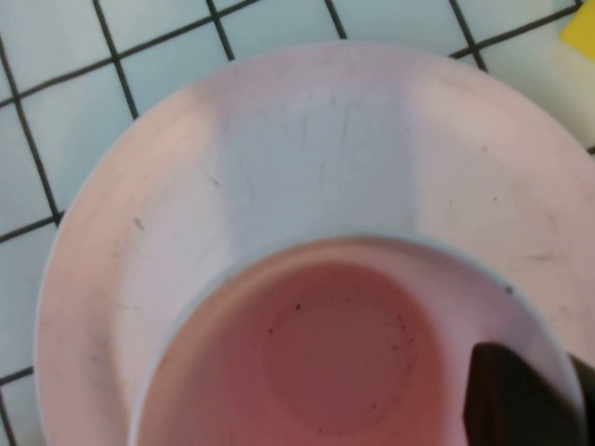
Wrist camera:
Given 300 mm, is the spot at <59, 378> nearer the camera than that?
yep
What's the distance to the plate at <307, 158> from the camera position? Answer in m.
about 0.226 m
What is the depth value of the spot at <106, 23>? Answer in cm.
about 25.6 cm
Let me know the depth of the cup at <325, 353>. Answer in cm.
about 21.4 cm
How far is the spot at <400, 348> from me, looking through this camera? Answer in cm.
about 20.8 cm
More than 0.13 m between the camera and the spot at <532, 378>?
nope
